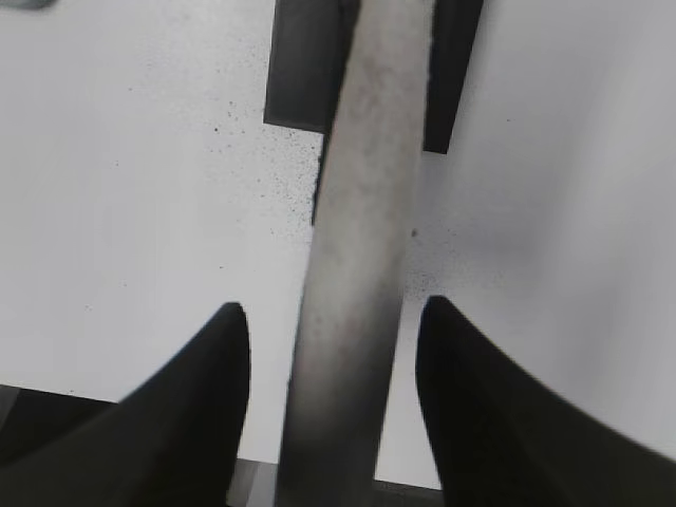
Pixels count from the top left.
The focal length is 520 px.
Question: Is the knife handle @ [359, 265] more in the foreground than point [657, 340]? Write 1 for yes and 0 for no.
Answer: 1

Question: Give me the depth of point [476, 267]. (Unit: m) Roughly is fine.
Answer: 0.24

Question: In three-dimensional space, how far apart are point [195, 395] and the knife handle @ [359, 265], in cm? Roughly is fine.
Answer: 3

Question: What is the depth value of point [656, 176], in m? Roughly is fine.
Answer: 0.22

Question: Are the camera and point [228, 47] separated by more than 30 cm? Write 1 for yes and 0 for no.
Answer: 0

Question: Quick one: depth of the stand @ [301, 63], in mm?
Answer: 204

